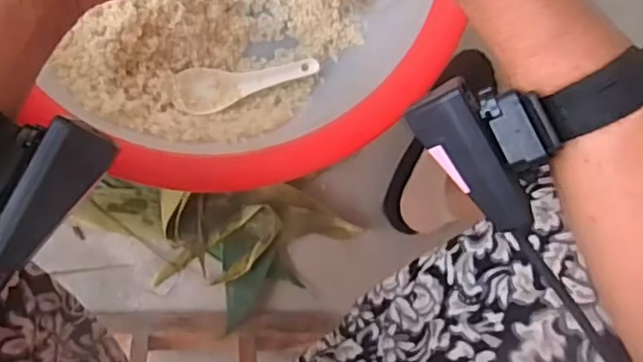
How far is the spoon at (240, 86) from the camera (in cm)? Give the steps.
Opposite edges: (168, 87), (318, 73)
True size parallel to the image plane ≈ 12.0 cm
Size in pixels = √((318 - 168)² + (87 - 73)²) = 151 px
Focal length ≈ 620 px
Distance = focal length · true size / size in pixels = 620 · 12.0 / 151 = 49.3 cm
